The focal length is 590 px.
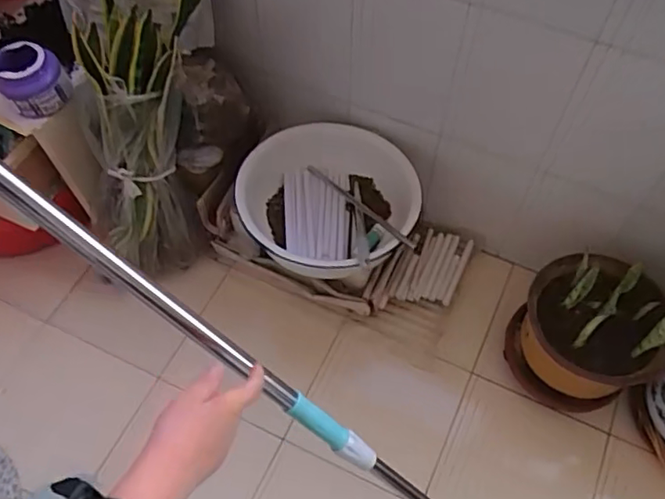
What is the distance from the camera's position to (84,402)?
1.27 meters

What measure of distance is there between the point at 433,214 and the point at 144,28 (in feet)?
2.35

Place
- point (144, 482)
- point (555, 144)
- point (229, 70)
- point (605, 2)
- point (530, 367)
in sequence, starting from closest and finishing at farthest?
point (144, 482), point (605, 2), point (555, 144), point (530, 367), point (229, 70)

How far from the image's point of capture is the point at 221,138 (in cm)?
118.0

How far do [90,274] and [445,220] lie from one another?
2.682ft

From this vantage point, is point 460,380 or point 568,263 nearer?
point 568,263

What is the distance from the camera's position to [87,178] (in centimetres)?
113.8

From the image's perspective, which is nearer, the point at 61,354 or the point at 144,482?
the point at 144,482

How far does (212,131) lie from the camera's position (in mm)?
1155

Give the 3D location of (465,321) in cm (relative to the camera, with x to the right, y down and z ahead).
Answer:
(28.6, 15.6, 126.7)

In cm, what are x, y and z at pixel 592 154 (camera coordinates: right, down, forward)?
(45.5, -16.6, 102.5)

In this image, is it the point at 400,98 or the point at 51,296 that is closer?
the point at 400,98

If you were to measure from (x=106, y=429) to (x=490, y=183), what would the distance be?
94.1 centimetres

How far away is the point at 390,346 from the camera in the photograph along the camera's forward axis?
128.1 cm

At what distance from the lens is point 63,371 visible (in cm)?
129.7

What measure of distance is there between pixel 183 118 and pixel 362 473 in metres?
0.77

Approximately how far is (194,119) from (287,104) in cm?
24.0

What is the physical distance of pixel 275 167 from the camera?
4.120ft

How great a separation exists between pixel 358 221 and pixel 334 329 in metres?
0.28

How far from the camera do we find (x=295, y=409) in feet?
2.23

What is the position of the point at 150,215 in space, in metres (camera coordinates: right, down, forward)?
(-0.357, -0.067, 1.178)

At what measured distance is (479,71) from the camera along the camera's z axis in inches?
38.87

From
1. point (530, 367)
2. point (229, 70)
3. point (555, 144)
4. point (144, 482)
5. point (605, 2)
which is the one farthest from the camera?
point (229, 70)
